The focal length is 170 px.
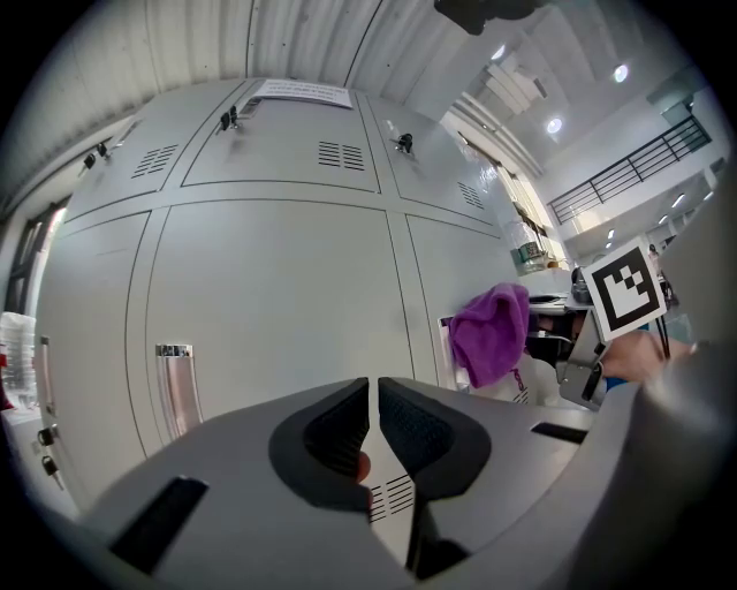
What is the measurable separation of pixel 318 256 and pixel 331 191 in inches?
3.56

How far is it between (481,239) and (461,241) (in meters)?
0.07

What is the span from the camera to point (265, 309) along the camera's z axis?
5.38 inches

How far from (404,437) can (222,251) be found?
20.2 centimetres

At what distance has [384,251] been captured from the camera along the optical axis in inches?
7.71

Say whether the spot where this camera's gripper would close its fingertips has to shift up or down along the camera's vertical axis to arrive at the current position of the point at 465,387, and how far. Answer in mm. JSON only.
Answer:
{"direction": "down", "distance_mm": 69}

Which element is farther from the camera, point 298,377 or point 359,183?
point 359,183

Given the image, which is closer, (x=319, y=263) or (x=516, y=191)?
(x=319, y=263)

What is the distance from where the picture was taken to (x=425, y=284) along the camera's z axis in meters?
0.21

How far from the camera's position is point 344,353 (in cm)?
15.3

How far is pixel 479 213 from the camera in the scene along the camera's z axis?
316 millimetres

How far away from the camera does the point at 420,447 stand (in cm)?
6.5

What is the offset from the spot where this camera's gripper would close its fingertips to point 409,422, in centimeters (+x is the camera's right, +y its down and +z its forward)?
(1.2, 1.0, -3.6)

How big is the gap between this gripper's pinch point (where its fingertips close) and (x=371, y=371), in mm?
52

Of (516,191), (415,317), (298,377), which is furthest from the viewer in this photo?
(516,191)

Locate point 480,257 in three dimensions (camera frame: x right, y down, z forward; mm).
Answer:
(194, -64, 272)

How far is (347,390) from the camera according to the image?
0.09 m

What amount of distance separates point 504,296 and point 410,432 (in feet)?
0.50

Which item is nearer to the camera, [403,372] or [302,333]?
[302,333]

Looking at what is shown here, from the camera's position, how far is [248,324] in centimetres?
12.8

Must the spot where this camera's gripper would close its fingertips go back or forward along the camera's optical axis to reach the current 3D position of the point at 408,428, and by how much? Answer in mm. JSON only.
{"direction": "back", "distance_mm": 36}

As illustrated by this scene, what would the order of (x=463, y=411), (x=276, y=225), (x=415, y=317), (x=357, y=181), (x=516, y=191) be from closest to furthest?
(x=463, y=411) < (x=276, y=225) < (x=415, y=317) < (x=357, y=181) < (x=516, y=191)

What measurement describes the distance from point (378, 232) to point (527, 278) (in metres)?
0.38

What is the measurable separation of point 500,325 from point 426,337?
0.278 ft

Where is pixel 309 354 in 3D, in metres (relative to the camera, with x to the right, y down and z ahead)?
(-0.052, 0.052, 0.142)

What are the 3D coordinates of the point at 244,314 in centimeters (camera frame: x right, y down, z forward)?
(-10.6, 1.7, 12.9)

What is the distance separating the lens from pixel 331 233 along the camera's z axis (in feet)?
0.58
